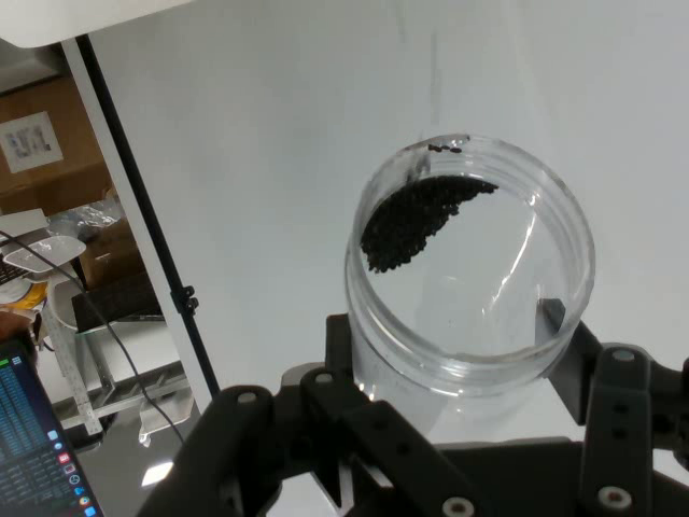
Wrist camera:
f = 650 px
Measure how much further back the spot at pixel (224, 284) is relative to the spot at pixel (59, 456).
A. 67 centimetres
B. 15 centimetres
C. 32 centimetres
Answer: B
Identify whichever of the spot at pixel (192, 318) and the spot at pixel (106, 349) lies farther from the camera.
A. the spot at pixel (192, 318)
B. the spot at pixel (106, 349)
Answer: B
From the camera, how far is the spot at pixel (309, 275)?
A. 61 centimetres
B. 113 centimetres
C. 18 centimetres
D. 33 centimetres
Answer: B
